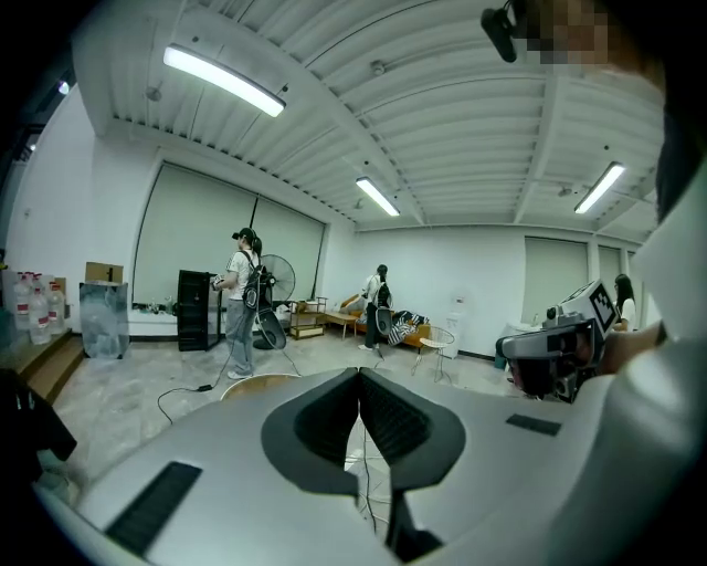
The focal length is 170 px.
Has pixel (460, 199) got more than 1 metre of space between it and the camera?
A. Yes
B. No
A
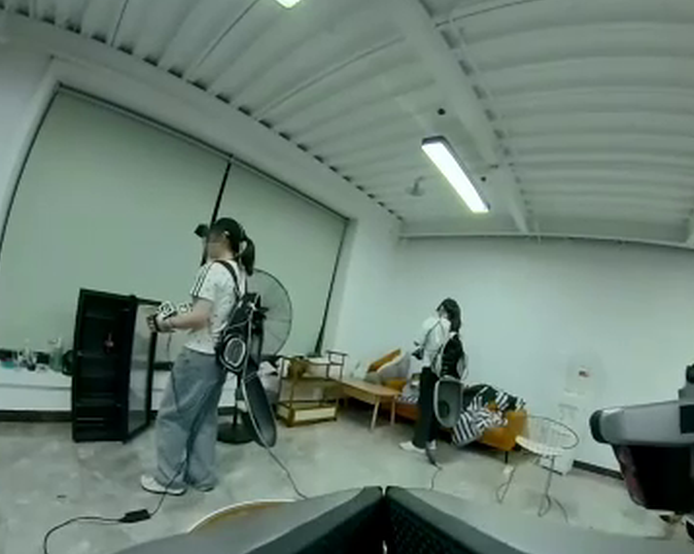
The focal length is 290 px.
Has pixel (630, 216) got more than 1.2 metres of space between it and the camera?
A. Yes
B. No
A
